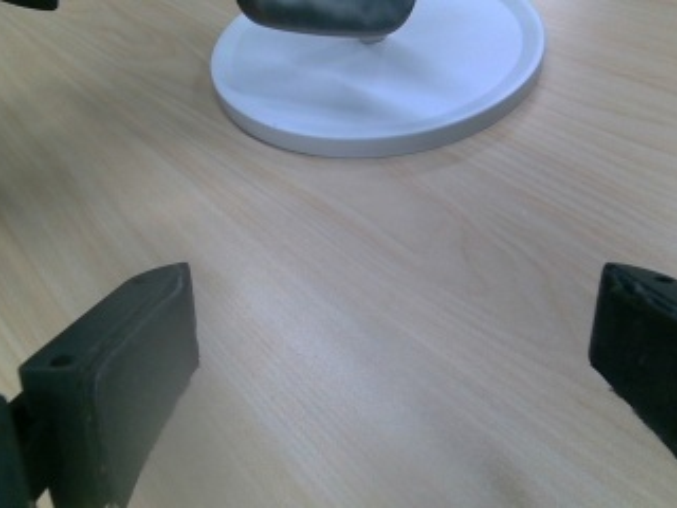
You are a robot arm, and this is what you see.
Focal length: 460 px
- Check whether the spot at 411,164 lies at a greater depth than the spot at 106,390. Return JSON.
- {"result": true}
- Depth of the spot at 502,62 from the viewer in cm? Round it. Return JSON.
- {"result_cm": 26}
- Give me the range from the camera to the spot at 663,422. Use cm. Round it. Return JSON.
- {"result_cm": 7}
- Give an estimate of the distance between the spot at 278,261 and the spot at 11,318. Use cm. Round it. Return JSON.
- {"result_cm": 12}
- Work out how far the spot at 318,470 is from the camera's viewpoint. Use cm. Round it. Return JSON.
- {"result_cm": 15}
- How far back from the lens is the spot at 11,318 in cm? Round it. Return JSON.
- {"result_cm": 20}
